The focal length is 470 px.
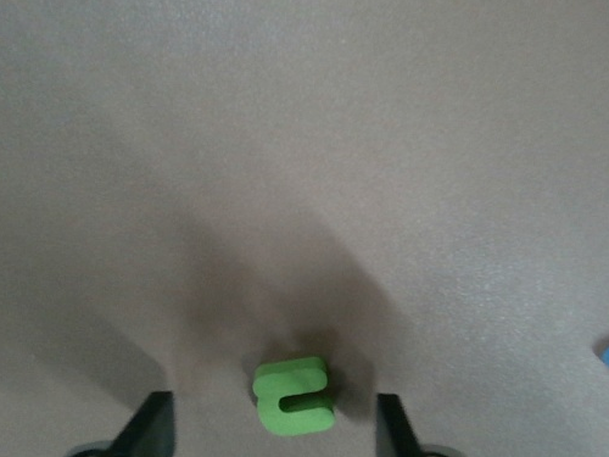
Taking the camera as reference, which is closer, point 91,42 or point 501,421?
point 91,42

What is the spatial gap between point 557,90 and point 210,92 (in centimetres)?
10.0

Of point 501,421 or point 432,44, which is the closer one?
point 432,44

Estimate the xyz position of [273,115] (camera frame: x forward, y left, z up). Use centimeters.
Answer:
(13.8, 0.9, 3.2)

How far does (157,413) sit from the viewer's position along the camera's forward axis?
0.452 ft

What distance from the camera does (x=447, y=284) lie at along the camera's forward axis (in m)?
0.148

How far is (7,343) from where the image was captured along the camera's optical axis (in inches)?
5.86

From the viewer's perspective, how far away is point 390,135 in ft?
0.457

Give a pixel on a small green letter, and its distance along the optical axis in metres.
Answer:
[292, 396], 0.156 metres

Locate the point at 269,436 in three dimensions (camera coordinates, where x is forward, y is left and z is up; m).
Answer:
(0.157, 0.012, -0.071)

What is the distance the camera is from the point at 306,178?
0.141 m

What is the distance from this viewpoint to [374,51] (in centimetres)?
13.5

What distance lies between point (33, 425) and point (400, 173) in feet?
0.480

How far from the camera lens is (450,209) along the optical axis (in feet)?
0.471

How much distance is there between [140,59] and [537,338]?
14.9cm

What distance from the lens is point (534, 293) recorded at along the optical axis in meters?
0.149

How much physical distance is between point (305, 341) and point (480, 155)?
0.079 m
